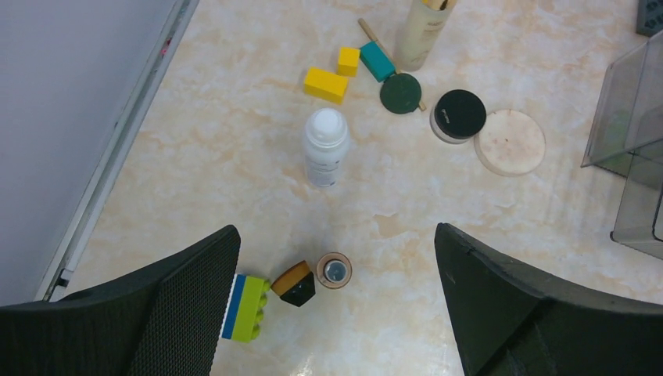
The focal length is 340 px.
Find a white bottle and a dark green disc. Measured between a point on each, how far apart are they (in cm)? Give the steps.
White bottle: pixel (325, 140), depth ≈ 26.4 cm
Dark green disc: pixel (401, 88), depth ≈ 43.0 cm
Gap across the image ≈ 12.8 cm
Depth gap = 43.0 − 26.4 = 16.6 cm
Straight-line distance = √(gap across the image² + depth gap²) = √(12.8² + 16.6²) = 21.0 cm
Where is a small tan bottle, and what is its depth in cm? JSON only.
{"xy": [429, 15], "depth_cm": 34.5}
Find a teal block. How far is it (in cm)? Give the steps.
Pixel: (376, 62)
Edge pixels: (363, 45), (388, 77)
Size in the image = √((388 − 363)² + (77 − 45)²) = 41 px
Actual size ≈ 5.3 cm
Depth = focal length × actual size ÷ size in the image = 340 × 5.3 ÷ 41 = 44.0 cm
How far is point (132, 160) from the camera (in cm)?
40.0
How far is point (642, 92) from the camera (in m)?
0.381
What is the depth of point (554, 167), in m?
0.430
